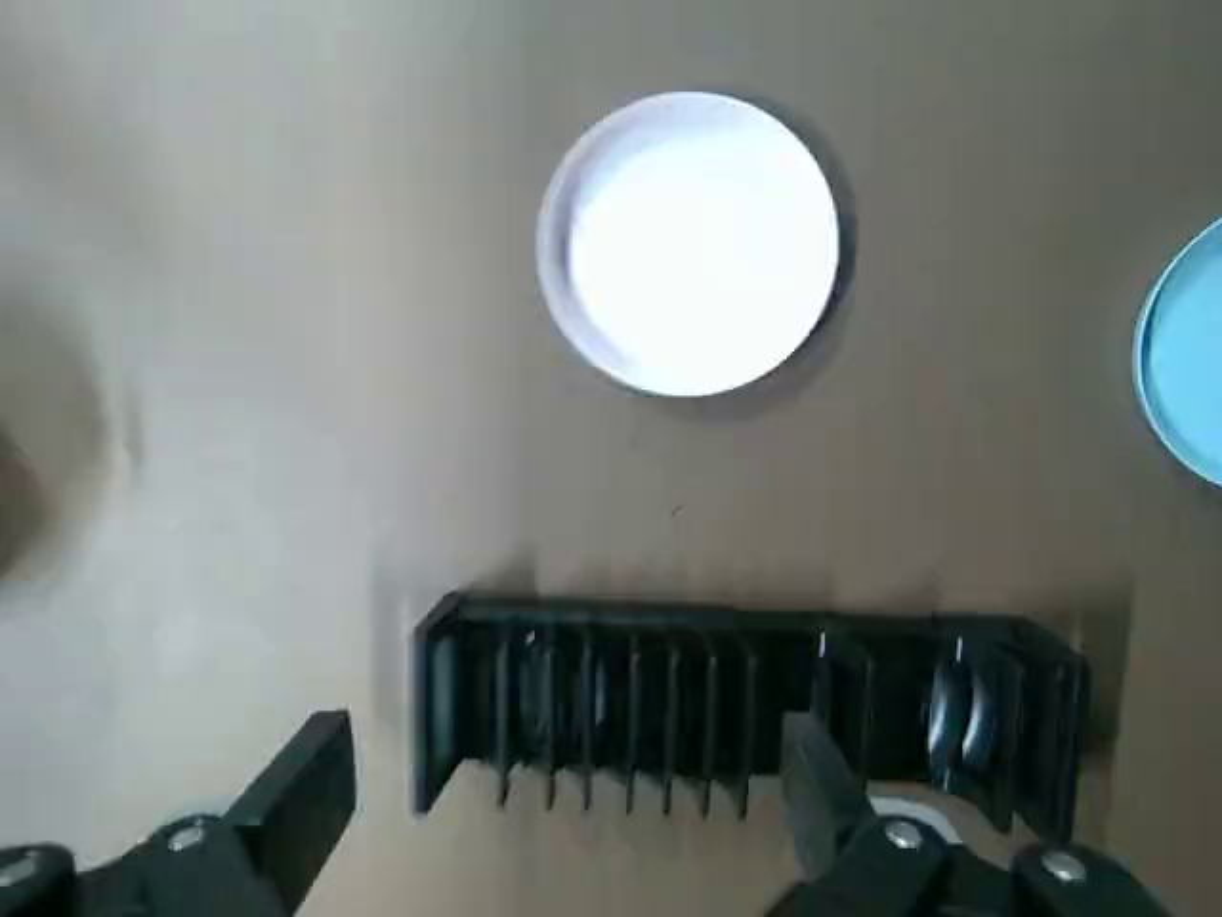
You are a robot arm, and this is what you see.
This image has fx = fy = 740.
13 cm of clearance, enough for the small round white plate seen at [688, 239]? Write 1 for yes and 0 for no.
0
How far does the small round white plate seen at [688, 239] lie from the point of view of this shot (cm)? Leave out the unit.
48.2
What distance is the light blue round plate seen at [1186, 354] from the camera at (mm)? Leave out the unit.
474
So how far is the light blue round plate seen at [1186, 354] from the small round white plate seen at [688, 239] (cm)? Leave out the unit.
33.1
